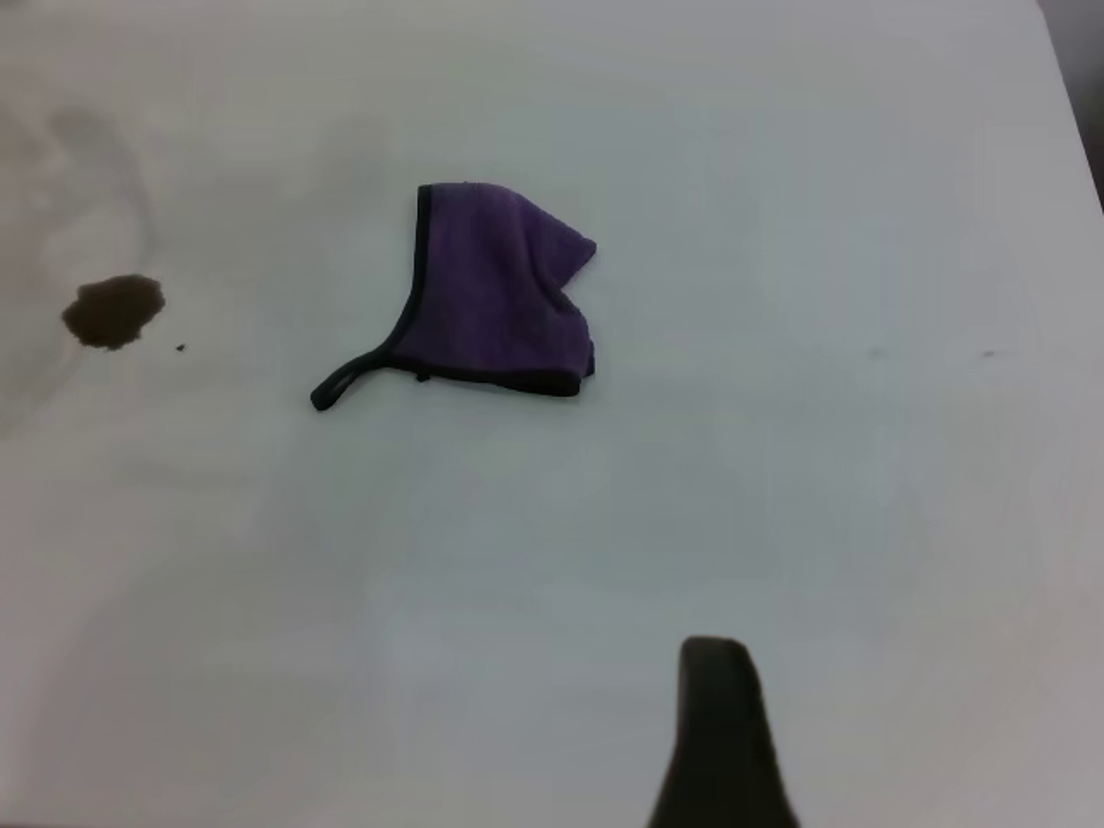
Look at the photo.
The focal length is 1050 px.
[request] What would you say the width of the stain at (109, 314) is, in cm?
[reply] approximately 5.2 cm
